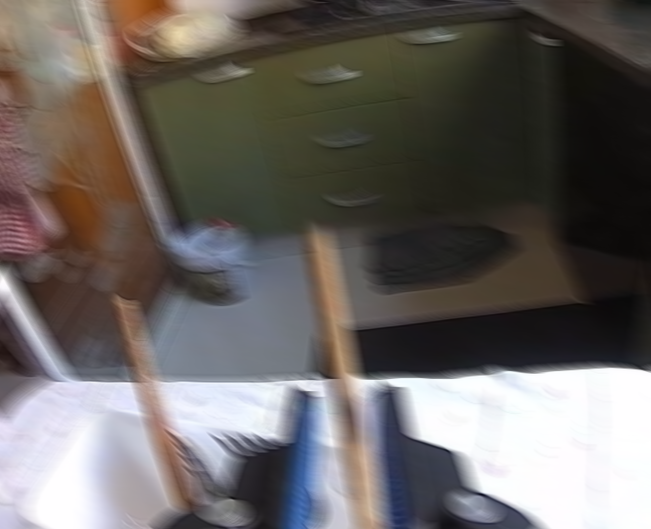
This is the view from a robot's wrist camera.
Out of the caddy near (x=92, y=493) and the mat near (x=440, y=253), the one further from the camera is the mat.
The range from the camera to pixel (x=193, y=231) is 1.9 m.
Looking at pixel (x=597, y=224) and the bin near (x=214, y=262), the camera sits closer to pixel (x=597, y=224).
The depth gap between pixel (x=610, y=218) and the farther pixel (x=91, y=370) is 0.3 m.
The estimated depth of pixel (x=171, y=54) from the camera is 1.6 m.
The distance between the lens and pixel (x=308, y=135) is 1.7 m.
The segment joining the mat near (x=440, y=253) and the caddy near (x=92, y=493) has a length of 1.7 m.
